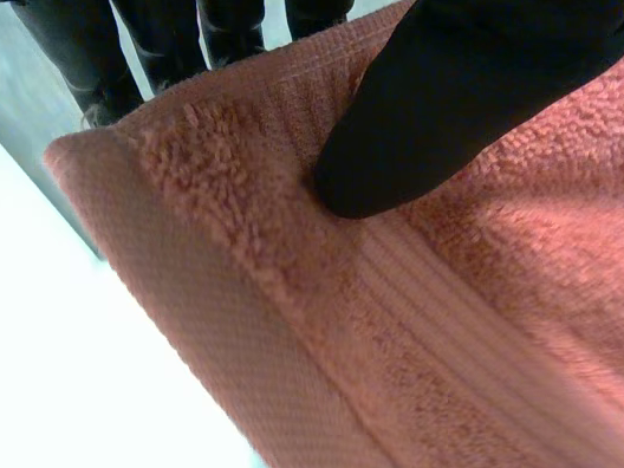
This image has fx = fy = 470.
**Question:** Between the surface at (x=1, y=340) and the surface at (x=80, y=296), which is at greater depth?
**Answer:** the surface at (x=80, y=296)

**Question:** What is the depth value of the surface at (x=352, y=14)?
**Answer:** around 60.1 cm

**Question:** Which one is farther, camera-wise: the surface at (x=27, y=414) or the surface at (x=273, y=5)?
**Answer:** the surface at (x=273, y=5)

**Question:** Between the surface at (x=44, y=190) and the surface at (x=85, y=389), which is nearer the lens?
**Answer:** the surface at (x=85, y=389)

